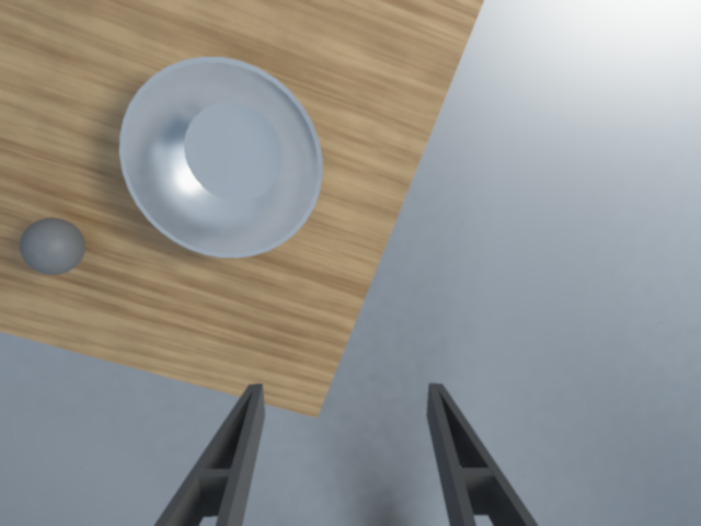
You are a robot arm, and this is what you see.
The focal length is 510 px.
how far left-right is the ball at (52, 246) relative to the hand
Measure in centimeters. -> 20.9 cm left
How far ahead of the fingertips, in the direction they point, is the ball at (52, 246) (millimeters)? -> 243 mm
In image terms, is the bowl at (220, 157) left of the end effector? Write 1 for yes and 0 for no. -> 1
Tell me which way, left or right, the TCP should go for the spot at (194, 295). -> left
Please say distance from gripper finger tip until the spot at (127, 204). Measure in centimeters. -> 32.8 cm
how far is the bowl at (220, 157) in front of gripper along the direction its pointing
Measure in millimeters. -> 275 mm
